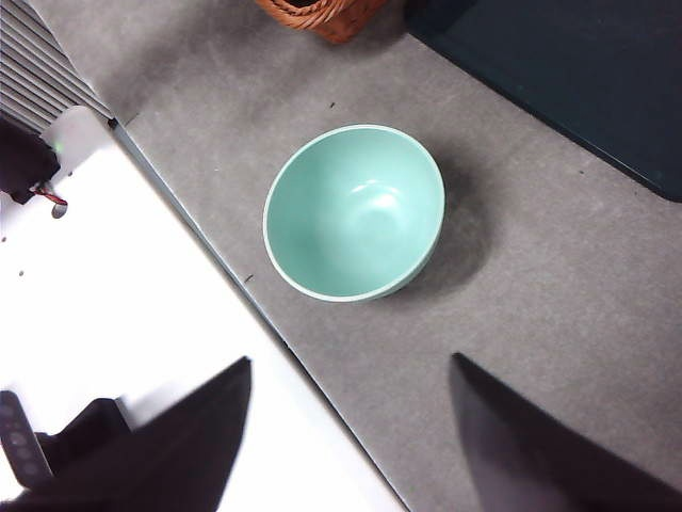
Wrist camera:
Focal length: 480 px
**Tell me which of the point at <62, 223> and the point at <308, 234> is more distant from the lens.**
point at <62, 223>

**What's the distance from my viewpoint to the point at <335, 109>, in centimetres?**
39.7

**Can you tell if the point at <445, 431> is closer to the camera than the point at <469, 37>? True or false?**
True.

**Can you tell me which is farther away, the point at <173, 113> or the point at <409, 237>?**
point at <173, 113>

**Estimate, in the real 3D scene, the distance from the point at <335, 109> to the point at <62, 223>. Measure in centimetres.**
28.1

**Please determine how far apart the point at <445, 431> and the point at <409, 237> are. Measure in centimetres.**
12.8

